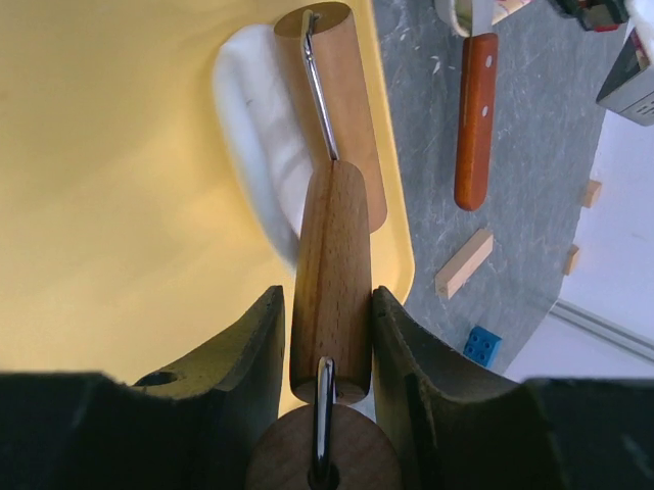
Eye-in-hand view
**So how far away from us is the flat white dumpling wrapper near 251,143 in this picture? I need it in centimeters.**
18.6cm

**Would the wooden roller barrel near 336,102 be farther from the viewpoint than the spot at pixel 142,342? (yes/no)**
no

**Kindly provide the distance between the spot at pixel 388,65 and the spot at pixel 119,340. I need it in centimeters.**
19.4cm

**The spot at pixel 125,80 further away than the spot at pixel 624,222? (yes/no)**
no

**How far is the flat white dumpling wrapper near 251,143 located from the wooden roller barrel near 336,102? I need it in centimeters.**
4.1cm

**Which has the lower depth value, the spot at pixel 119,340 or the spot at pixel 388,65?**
the spot at pixel 119,340

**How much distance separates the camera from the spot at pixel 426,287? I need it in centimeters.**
38.7cm

